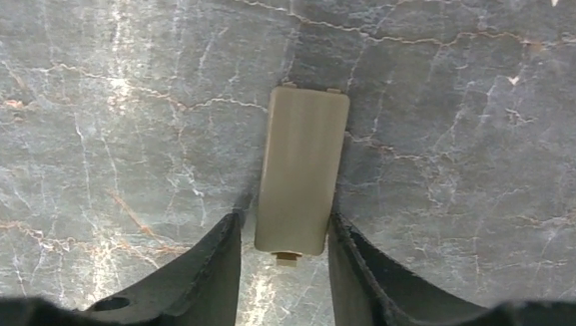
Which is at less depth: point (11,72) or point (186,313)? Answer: point (186,313)
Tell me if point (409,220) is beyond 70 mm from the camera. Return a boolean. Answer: True
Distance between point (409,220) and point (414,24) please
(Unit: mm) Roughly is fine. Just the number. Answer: 67
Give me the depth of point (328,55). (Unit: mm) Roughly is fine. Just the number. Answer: 127
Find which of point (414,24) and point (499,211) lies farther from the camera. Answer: point (499,211)
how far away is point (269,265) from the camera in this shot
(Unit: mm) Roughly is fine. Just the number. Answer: 161
